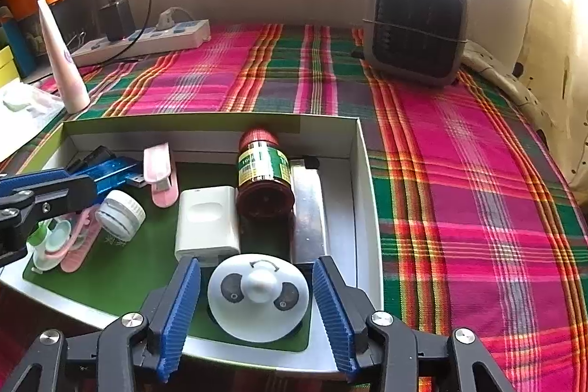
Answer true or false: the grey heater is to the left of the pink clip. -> false
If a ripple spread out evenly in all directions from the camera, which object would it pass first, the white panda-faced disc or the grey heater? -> the white panda-faced disc
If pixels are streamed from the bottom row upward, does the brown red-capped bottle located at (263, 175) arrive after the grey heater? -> no
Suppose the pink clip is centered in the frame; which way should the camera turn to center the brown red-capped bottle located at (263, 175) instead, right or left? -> right
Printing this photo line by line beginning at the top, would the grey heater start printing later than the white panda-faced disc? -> no
